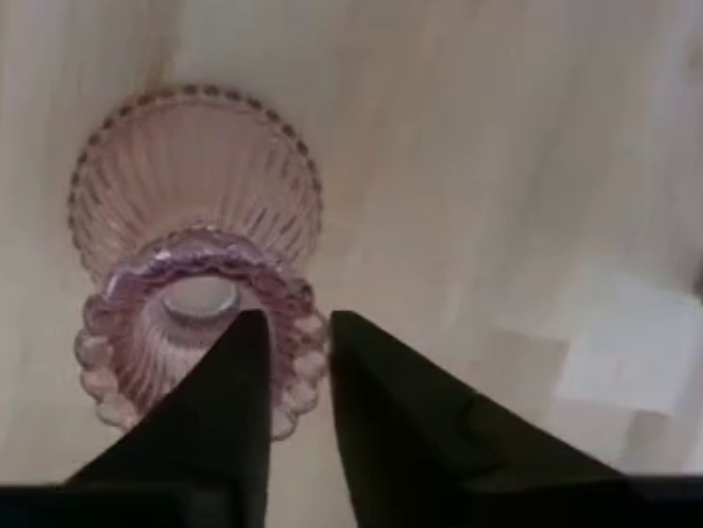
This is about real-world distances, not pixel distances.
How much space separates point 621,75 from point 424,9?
5.9cm

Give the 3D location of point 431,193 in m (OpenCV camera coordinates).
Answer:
(0.022, -0.020, 0.195)

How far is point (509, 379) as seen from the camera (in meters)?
0.221

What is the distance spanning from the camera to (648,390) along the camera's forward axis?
0.233 meters

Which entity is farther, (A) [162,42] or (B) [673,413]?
(B) [673,413]

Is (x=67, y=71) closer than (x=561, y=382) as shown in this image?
Yes

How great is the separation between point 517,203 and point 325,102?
0.064 metres

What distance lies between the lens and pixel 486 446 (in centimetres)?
6.8

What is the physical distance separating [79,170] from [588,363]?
16.5 centimetres

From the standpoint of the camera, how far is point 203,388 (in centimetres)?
7.6

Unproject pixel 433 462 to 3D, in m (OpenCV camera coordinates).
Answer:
(0.007, 0.019, 0.067)

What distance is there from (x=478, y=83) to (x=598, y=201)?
5.2 cm

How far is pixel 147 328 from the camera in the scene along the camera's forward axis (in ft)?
0.385

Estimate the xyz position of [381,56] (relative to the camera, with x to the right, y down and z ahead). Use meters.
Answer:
(0.007, -0.055, 0.180)

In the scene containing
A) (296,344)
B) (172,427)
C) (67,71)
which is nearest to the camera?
(172,427)

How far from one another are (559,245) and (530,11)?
0.067 m

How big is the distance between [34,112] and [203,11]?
0.052m

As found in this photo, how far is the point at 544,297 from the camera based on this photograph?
214 millimetres

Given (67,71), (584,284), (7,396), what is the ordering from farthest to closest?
(584,284) > (7,396) > (67,71)

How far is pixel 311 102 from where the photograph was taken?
0.589 feet

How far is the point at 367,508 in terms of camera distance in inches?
3.45

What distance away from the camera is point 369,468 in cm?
8.7

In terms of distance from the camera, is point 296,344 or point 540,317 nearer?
point 296,344
